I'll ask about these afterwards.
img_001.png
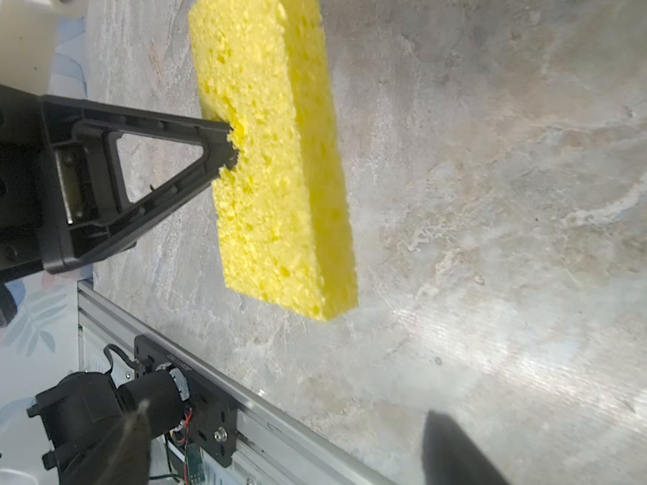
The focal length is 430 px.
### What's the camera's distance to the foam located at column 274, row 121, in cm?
Close to 14.5 cm.

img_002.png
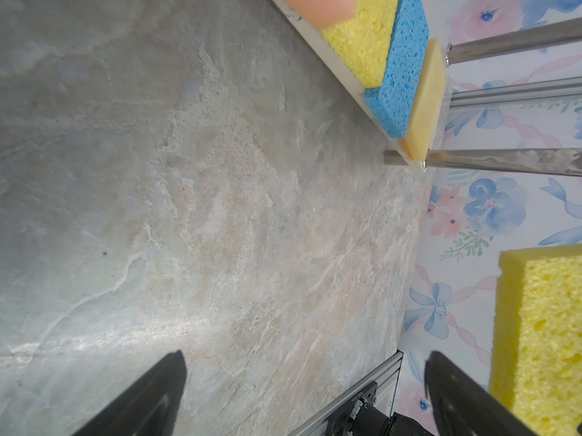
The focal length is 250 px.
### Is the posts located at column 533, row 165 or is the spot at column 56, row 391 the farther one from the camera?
I'd go with the posts located at column 533, row 165.

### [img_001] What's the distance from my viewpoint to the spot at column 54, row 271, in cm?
About 16.5 cm.

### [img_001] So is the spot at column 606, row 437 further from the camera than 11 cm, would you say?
Yes

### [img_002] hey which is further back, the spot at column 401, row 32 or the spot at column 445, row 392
I think the spot at column 401, row 32.

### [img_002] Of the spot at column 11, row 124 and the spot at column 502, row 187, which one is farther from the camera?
The more distant is the spot at column 502, row 187.

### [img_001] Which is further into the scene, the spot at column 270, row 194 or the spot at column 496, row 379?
The spot at column 496, row 379 is the more distant one.

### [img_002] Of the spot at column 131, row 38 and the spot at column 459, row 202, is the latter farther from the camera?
Yes

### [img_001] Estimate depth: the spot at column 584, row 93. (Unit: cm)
I'd estimate 22.2 cm.

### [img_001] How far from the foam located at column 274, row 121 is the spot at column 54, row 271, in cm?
I'd say 10.5 cm.

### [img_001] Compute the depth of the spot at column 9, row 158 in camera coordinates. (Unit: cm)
That's 14.9 cm.

